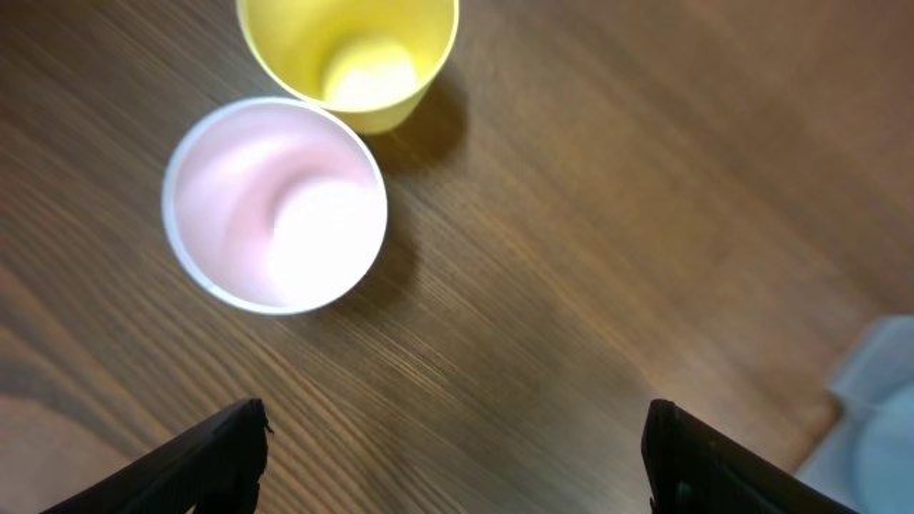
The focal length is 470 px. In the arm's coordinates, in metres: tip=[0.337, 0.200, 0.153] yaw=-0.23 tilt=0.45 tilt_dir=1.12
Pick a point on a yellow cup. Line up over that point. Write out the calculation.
Yellow cup: pixel (353, 52)
Going straight down, the gripper lands at: (424, 313)
Offset right in the picture ≈ -0.040 m
Offset up in the picture ≈ 0.141 m
Picture right, in the arm's axes = (cos(yaw), sin(yaw)) = (cos(-0.23), sin(-0.23)) = (0.974, -0.228)
Picture up, in the arm's axes = (-sin(yaw), cos(yaw)) = (0.228, 0.974)
Move = offset right * picture right + offset up * picture up = -0.040 * (0.974, -0.228) + 0.141 * (0.228, 0.974) = (-0.007, 0.146) m
Target = tip + move = (0.337, 0.200) + (-0.007, 0.146) = (0.330, 0.346) m
Distance to move = sqrt((-0.007)^2 + 0.146^2) = 0.146 m
Lined up to begin with (within 0.02 m)? 0.146 >= 0.02, so no
